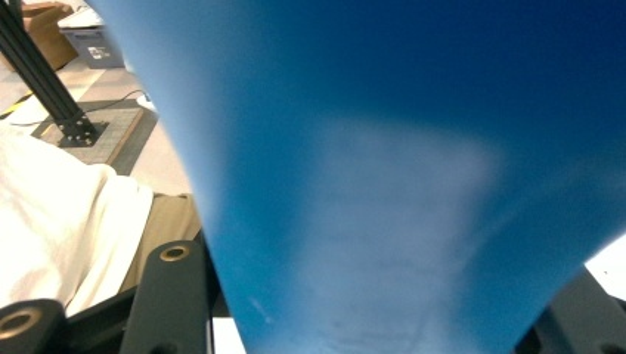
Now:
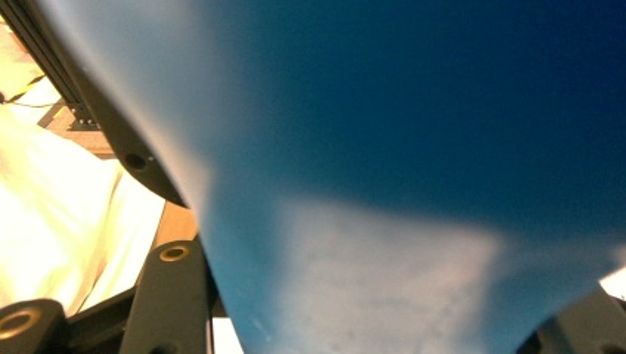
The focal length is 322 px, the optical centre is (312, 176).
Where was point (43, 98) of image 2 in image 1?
[31, 116]
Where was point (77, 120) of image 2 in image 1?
[65, 136]
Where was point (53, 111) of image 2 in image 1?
[41, 129]
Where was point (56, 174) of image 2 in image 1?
[36, 177]
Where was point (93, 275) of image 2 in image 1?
[77, 276]
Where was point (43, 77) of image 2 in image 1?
[30, 96]
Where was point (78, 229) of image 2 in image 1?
[59, 230]
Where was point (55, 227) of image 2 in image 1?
[33, 228]
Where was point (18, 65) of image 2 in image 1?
[5, 84]
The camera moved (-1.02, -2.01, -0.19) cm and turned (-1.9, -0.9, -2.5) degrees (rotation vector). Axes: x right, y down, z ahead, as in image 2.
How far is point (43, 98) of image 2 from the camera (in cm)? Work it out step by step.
Match in image 1: (31, 116)
Lens distortion: small
Corrected for the turn = (31, 116) rotated by (1.9, 0.9, 2.5) degrees = (41, 94)
Disparity in y = 94 - 98 = -4 px, too small to triangulate
Estimated depth ≈ 167.7 cm
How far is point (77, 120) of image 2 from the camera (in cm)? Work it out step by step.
Match in image 1: (65, 136)
Lens distortion: small
Corrected for the turn = (65, 136) rotated by (1.9, 0.9, 2.5) degrees = (74, 115)
Disparity in y = 115 - 120 = -5 px, too small to triangulate
Estimated depth ≈ 152.0 cm
